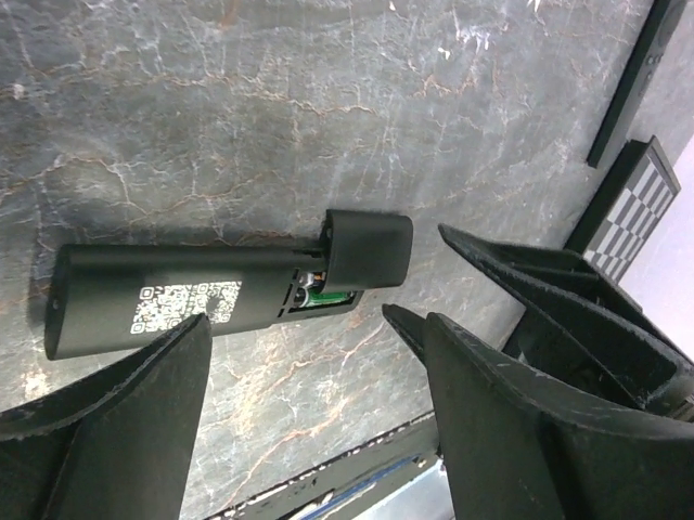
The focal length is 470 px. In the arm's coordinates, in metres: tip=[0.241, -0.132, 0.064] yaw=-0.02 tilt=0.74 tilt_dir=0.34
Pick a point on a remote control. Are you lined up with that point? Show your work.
Remote control: pixel (616, 135)
Where the gripper would land, going straight down: (242, 259)
Offset right in the image: about 0.369 m
Offset up in the image: about -0.048 m, ignoring height (the point only appears above the landing spot because of the viewpoint)
Image right, in the arm's axes = (cos(yaw), sin(yaw)) = (cos(-0.02), sin(-0.02)) = (1.000, -0.020)
Image up, in the arm's axes = (-sin(yaw), cos(yaw)) = (0.020, 1.000)
Move = offset right * image right + offset up * image up = 0.369 * (1.000, -0.020) + (-0.048) * (0.020, 1.000) = (0.368, -0.055) m
New position = tip + move = (0.241, -0.132) + (0.368, -0.055) = (0.609, -0.187) m
Length of the move = sqrt(0.368^2 + (-0.055)^2) = 0.372 m
Lined up (within 0.02 m)? 0.372 >= 0.02, so no
